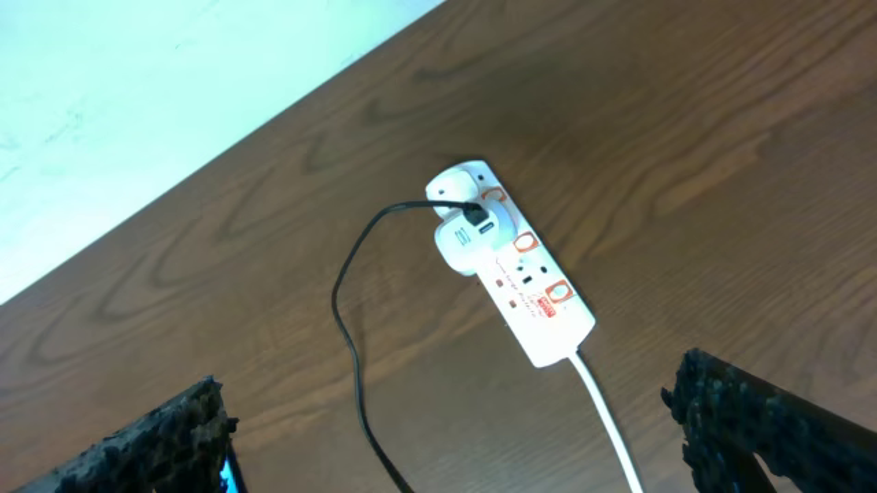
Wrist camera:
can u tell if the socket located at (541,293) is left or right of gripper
Right.
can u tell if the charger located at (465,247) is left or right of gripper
Right.
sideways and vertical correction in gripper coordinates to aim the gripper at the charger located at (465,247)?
2.5 cm right and 9.1 cm down.
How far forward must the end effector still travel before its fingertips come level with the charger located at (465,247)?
27.9 cm.
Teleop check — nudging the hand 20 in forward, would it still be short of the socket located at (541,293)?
No.
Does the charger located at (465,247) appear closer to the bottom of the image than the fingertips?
No.
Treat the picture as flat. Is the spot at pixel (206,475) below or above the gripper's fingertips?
Below.
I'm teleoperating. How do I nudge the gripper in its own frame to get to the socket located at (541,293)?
9.3 cm right, 13.0 cm down and 26.5 cm forward.
